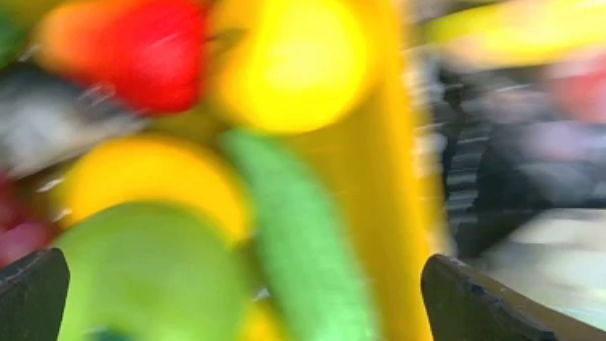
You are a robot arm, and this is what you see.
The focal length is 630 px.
Ignoring the half of the frame that the green apple @ (x=147, y=308) is missing from, which half remains to look at, right or left?
Left.
If this photo were rotated 180 degrees, would the yellow tray @ (x=411, y=220) end up left of centre?
Yes.
